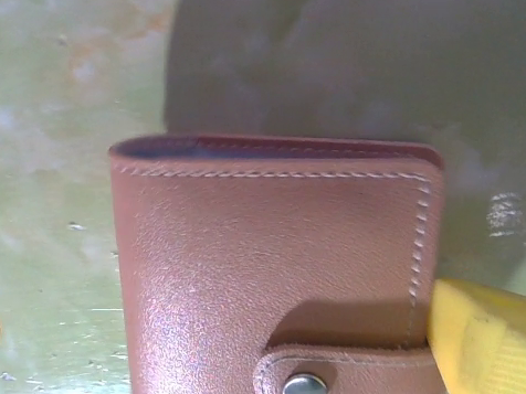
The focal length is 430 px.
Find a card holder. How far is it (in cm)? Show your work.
Position in the image: (276, 259)
Opposite edges: (119, 269), (434, 269)
Span in the image = 434 - 119 = 315 px
True span ≈ 6.7 cm
Depth = focal length × true span / span in the image = 430 × 6.7 / 315 = 9.1 cm
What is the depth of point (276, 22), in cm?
10.2
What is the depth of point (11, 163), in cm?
13.1
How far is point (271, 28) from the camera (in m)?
0.10
